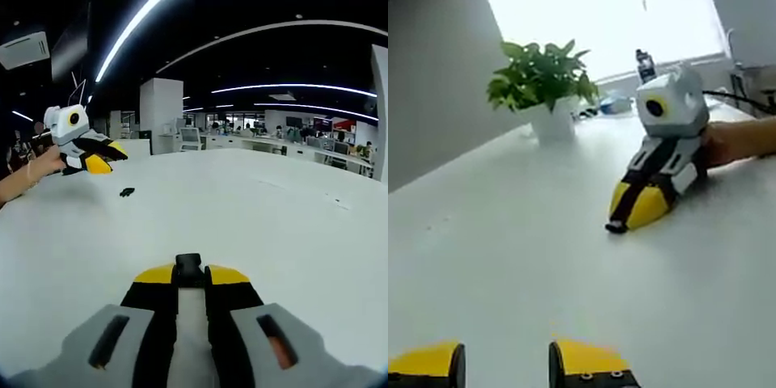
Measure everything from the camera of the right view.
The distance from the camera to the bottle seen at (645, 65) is 1.241 metres.
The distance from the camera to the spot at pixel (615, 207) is 0.320 metres.
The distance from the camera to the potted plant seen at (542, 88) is 0.941 metres.
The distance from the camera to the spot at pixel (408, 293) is 0.277 metres.
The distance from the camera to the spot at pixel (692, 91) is 0.325 metres.
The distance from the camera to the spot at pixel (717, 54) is 2.122 metres.
